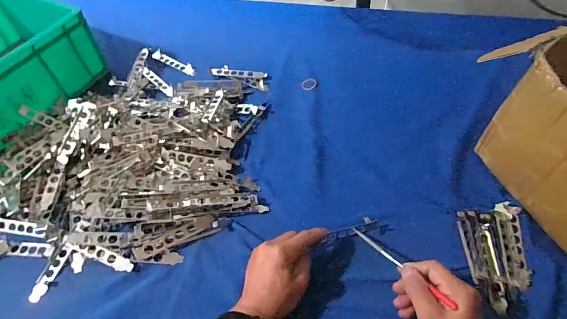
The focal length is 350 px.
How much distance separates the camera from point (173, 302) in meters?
0.486

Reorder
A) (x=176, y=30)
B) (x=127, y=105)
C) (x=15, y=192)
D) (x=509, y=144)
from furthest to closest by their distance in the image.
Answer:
(x=176, y=30) → (x=127, y=105) → (x=15, y=192) → (x=509, y=144)

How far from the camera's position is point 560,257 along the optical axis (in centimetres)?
47.6

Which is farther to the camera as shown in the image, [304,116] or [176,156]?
[304,116]

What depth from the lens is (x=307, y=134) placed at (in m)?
0.652

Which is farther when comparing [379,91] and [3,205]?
[379,91]

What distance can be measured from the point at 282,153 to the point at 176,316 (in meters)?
0.304

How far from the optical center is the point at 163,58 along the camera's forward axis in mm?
803

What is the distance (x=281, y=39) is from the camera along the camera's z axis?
0.855m

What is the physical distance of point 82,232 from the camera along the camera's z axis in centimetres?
53.2

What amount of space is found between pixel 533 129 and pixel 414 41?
40.5 centimetres

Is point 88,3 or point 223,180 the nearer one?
point 223,180

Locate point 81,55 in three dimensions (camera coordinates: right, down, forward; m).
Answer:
(-0.412, -0.212, 0.721)

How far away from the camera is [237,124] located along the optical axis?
0.646 meters

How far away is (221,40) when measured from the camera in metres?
0.880

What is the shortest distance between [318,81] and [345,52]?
11.6 cm

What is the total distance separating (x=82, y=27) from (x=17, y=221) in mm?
392

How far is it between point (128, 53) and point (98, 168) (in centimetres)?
36.2

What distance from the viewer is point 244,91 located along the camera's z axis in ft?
2.378

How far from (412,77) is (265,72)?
300mm

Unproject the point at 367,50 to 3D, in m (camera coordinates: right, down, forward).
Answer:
(0.189, -0.245, 0.794)

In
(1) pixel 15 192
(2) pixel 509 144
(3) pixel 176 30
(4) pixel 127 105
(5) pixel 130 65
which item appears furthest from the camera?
(3) pixel 176 30

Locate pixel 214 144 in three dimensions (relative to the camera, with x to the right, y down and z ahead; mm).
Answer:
(-119, -26, 611)
